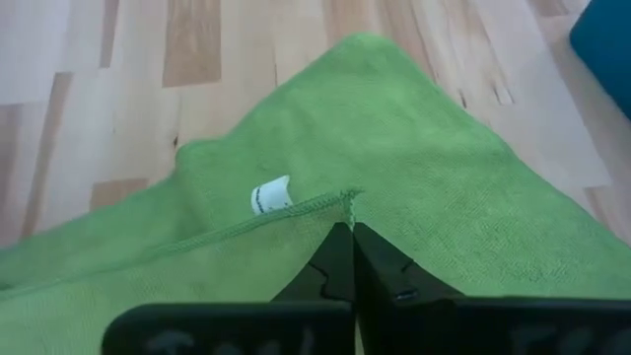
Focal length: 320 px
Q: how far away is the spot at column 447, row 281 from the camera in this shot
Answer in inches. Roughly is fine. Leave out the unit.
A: 7
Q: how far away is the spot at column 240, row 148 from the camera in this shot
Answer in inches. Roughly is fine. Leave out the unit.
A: 9
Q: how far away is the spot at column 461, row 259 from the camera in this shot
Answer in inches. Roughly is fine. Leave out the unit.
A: 7
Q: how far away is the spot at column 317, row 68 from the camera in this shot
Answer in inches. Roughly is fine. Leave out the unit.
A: 10
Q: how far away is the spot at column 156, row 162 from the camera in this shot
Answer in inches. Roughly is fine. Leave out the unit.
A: 9
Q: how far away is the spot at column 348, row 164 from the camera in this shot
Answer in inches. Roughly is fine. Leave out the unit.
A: 8
